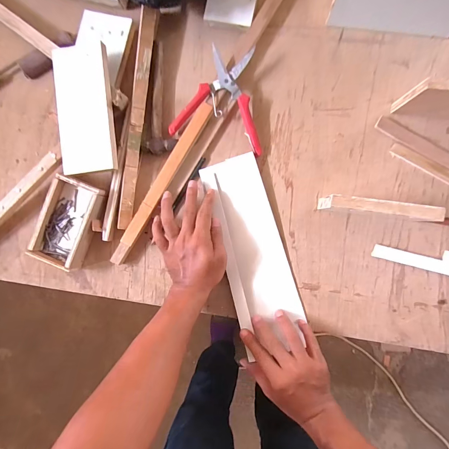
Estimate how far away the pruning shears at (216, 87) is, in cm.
49.1
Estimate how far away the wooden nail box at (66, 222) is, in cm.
50.7
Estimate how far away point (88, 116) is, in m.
0.46
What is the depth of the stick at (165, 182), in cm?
50.4
